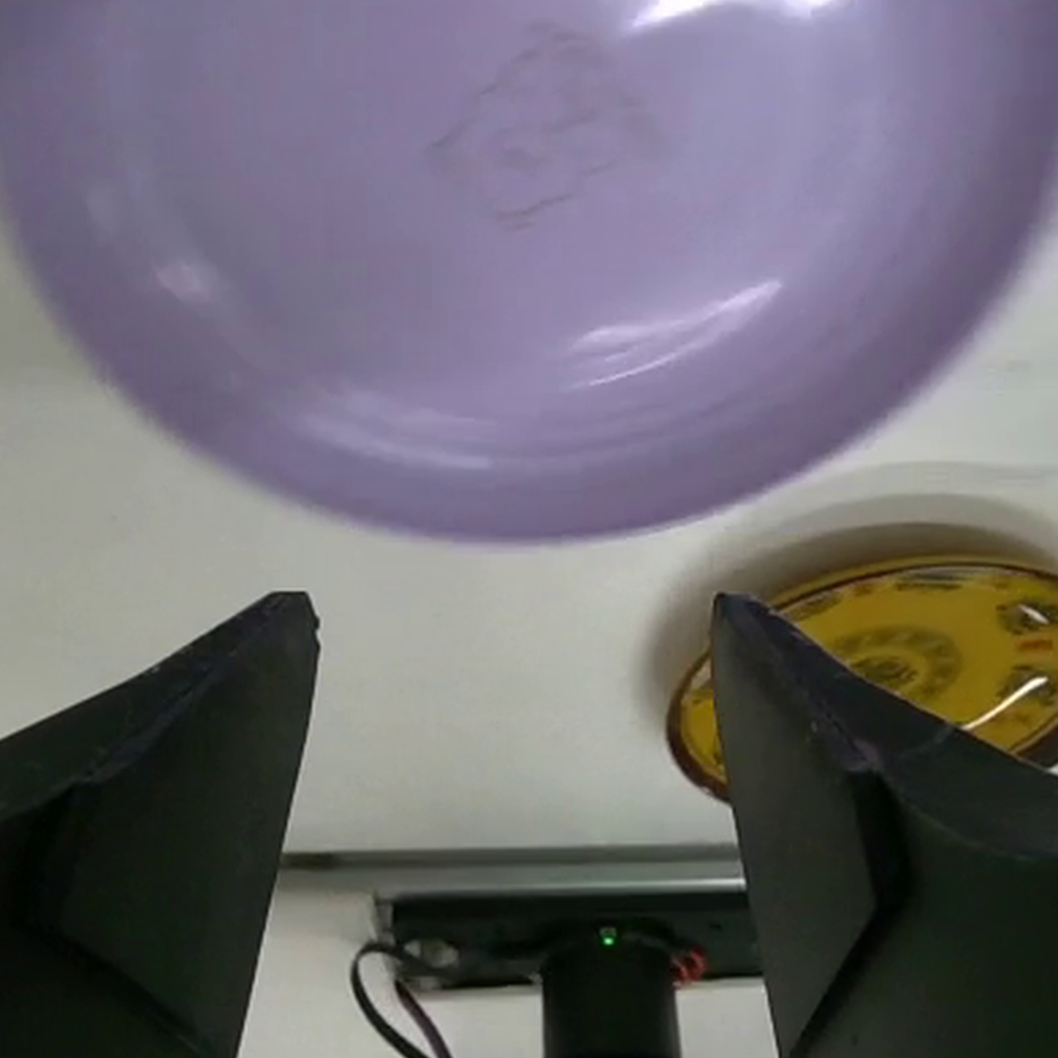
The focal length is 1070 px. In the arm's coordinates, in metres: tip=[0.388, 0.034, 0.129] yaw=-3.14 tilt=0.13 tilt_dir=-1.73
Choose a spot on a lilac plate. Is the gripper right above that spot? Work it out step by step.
Lilac plate: pixel (514, 183)
Going straight down, the gripper lands at: (508, 217)
Offset right in the picture ≈ 0.001 m
Offset up in the picture ≈ 0.008 m
Picture right, in the arm's axes = (cos(yaw), sin(yaw)) = (cos(-3.14), sin(-3.14)) = (-1.000, -0.002)
Picture up, in the arm's axes = (-sin(yaw), cos(yaw)) = (0.002, -1.000)
Move = offset right × picture right + offset up × picture up = 0.001 × (-1.000, -0.002) + 0.008 × (0.002, -1.000) = (-0.001, -0.008) m
New position = tip + move = (0.388, 0.034) + (-0.001, -0.008) = (0.387, 0.026) m
Distance to move = √((-0.001)² + (-0.008)²) = 0.008 m
Lined up (within 0.02 m)? 0.008 < 0.02, so yes
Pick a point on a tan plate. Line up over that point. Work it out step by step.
Tan plate: pixel (1002, 647)
Going straight down, the gripper lands at: (508, 217)
Offset right in the picture ≈ 0.156 m
Offset up in the picture ≈ -0.158 m
Picture right, in the arm's axes = (cos(yaw), sin(yaw)) = (cos(-3.14), sin(-3.14)) = (-1.000, -0.002)
Picture up, in the arm's axes = (-sin(yaw), cos(yaw)) = (0.002, -1.000)
Move = offset right × picture right + offset up × picture up = 0.156 × (-1.000, -0.002) + (-0.158) × (0.002, -1.000) = (-0.156, 0.158) m
New position = tip + move = (0.388, 0.034) + (-0.156, 0.158) = (0.232, 0.192) m
Distance to move = √((-0.156)² + 0.158²) = 0.222 m
Lined up before the move (within 0.02 m)? 0.222 ≥ 0.02, so no
